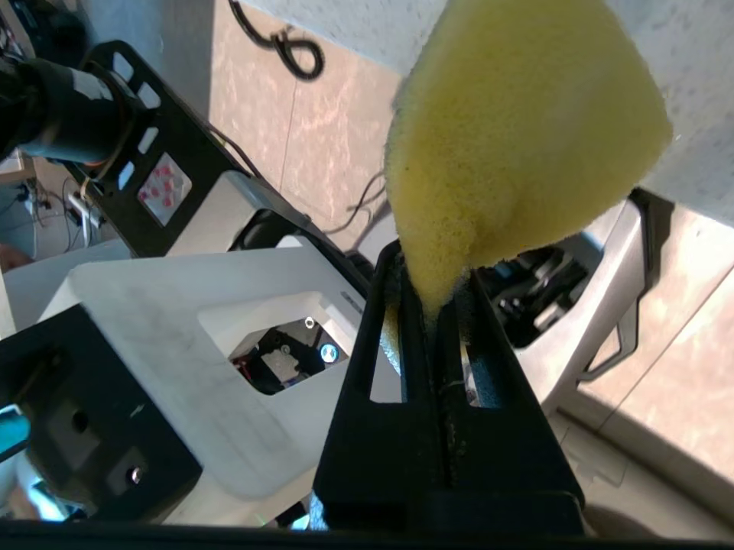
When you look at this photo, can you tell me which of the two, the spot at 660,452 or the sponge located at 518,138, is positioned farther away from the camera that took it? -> spot at 660,452
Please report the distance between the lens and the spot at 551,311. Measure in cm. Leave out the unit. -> 107.9
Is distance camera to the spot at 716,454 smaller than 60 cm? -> No.
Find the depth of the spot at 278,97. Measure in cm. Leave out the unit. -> 164.9
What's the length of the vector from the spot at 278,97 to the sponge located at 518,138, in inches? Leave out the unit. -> 66.1
